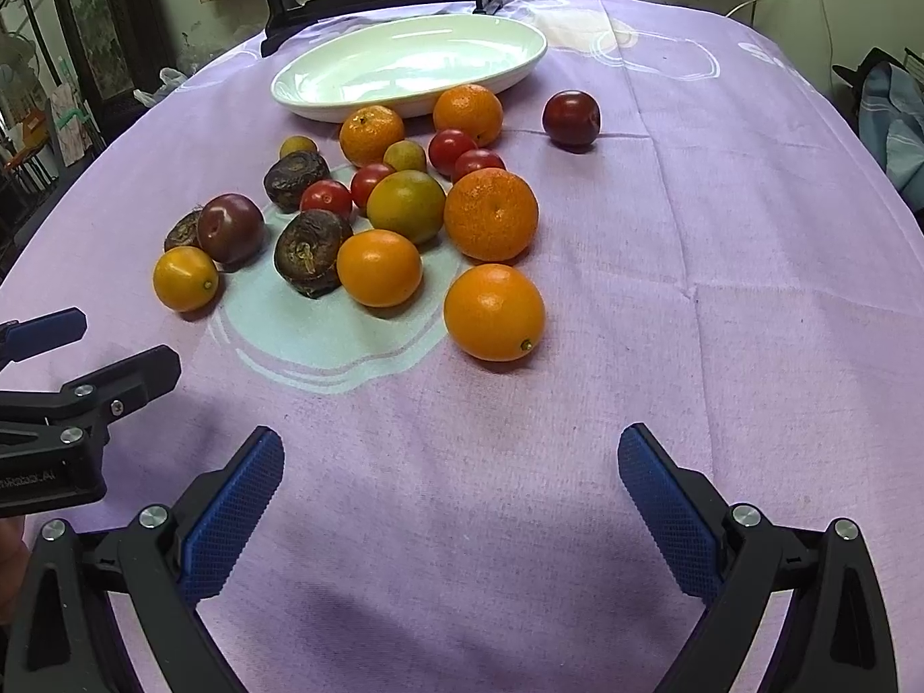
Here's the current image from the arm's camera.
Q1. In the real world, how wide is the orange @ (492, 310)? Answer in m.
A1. roughly 0.038m

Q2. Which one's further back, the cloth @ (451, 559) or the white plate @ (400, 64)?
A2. the white plate

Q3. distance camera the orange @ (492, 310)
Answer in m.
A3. roughly 0.148m

